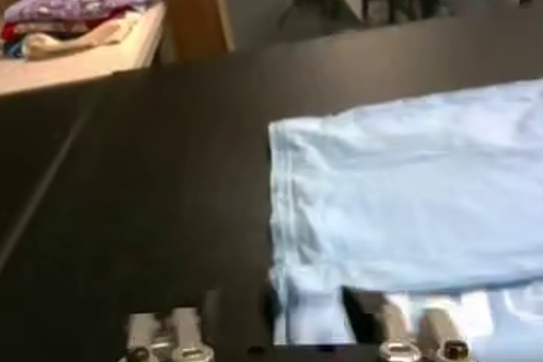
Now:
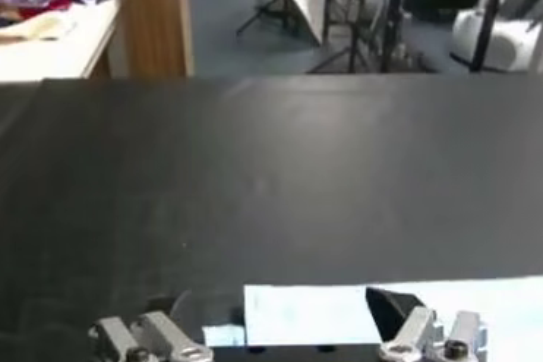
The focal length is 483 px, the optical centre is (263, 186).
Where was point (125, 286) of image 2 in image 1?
[194, 196]
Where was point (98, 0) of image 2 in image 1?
[147, 6]
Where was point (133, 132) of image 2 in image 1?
[189, 99]
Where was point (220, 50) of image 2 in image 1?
[264, 43]
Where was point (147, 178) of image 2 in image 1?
[202, 128]
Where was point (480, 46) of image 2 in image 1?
out of view
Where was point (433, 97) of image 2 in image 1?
[442, 36]
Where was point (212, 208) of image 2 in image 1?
[255, 141]
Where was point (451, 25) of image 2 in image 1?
out of view
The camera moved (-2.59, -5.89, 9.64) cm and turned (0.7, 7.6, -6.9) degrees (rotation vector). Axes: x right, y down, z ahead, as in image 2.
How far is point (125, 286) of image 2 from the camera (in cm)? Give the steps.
Same point in image 1: (194, 196)
Lens distortion: small
With the camera's turn undone = (194, 196) rotated by (-0.7, -7.6, 6.9) degrees = (126, 190)
Parallax in y = 190 - 286 = -96 px
Pixels from centre = 190 - 186 = 4 px
Depth = (focal length * move down - pixels from centre * move ahead) / parallax = (483 * (-5.89) - 4 * 9.64) / (-96) = (-2844.87 - 38.56) / (-96) = -2883.43 / (-96) = 30.0 cm
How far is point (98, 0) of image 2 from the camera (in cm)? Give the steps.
Same point in image 1: (147, 6)
Lens distortion: small
With the camera's turn undone = (147, 6) rotated by (-0.7, -7.6, 6.9) degrees = (101, -11)
Parallax in y = -11 - 0 = -11 px
Pixels from centre = -11 - 186 = -197 px
Depth = (focal length * move down - pixels from centre * move ahead) / parallax = (483 * (-5.89) - (-197) * 9.64) / (-11) = (-2844.87 - (-1899.08)) / (-11) = -945.79 / (-11) = 86.0 cm
